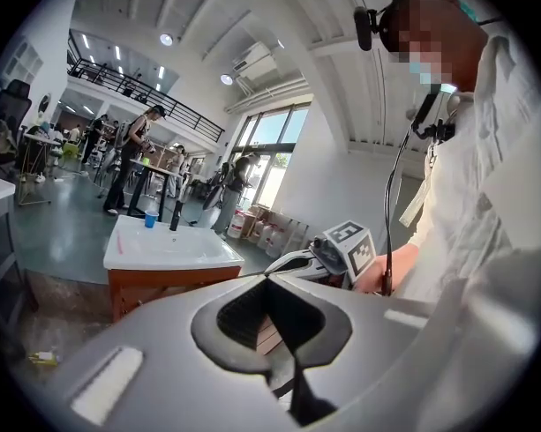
How far is pixel 385,237 to pixel 204,142?
A) 7.04 m B) 12.20 m
Answer: A
For pixel 224,113 and pixel 378,248, which is farther from the camera?
A) pixel 378,248 B) pixel 224,113
Answer: B
What's the as-the-crow-flies distance from pixel 334,105 to pixel 249,147?
A) 1.83 m B) 0.87 m C) 3.86 m
Answer: C
Estimate how far from the lens pixel 385,237 is.
A) 0.92 m B) 1.77 m
Answer: B
Estimate the true distance between pixel 224,113 and pixel 340,184.
A) 1.78 m B) 6.30 m C) 3.35 m D) 11.84 m
Answer: B
